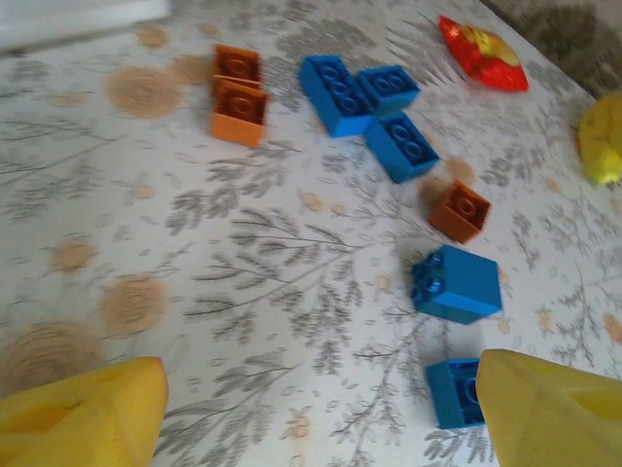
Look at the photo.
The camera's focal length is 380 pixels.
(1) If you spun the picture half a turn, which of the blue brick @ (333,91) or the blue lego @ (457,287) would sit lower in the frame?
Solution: the blue brick
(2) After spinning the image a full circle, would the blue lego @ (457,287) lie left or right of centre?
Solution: right
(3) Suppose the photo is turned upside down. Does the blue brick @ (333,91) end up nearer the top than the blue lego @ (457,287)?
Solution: no
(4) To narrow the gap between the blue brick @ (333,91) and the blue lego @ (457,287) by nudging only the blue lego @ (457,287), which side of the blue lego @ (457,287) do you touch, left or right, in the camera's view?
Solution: right
